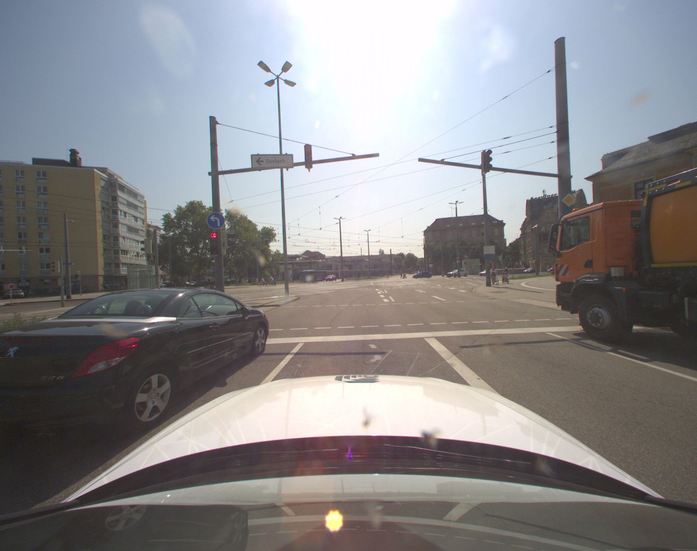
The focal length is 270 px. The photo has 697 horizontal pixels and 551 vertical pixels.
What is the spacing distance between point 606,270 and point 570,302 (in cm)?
145

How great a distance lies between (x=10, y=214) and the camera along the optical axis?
47175 mm

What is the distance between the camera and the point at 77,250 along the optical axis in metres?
49.6

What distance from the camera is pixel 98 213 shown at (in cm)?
5131

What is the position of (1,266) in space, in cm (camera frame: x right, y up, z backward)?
(-5963, 144, -4691)

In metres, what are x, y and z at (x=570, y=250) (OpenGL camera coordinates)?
(5.48, 0.61, -6.48)

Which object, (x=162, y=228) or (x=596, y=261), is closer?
(x=596, y=261)

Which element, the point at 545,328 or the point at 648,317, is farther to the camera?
the point at 545,328

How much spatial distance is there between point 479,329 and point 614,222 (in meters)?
3.67

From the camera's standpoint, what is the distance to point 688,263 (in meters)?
4.09

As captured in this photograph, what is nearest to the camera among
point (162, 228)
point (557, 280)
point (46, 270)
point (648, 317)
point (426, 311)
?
point (648, 317)

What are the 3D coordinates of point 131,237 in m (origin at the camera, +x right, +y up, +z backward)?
(-48.23, 8.24, -60.09)

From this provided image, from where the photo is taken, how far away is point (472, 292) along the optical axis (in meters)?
19.8

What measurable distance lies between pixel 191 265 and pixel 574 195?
2642 inches

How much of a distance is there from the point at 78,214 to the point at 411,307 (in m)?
65.4

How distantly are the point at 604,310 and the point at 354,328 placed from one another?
18.9 feet

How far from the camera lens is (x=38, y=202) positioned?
4827cm

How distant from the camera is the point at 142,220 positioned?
215 feet

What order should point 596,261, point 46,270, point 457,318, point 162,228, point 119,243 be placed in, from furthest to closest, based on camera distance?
point 162,228 > point 119,243 > point 46,270 > point 457,318 > point 596,261

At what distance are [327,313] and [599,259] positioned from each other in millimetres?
8291

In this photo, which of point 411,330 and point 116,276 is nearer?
point 411,330

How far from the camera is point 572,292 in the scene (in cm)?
639

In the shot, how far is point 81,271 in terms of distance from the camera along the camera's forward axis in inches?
1957
